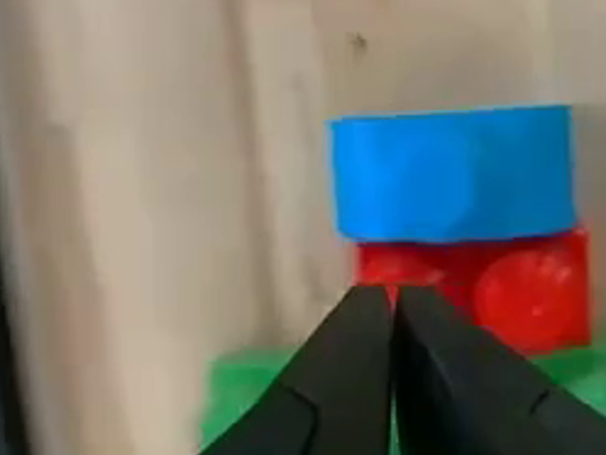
> Camera-to-point [6, 326] range? Roughly is fine. Tell me briefly.
273 millimetres from the camera.
> is the camera less than 580 millimetres away from point [98, 67]
(Y/N)
Y.
> Tell me the distance from the viewpoint to point [348, 385]. Roughly is fine. Tell me briefly.
That's 75 millimetres.
> Find the depth of point [502, 331]. Roughly is fine. Tell me briefly.
191 millimetres from the camera.
> Which lies at a shorter distance from the camera: point [81, 292] or point [365, 338]? Tell me briefly.
Pretty sure it's point [365, 338].
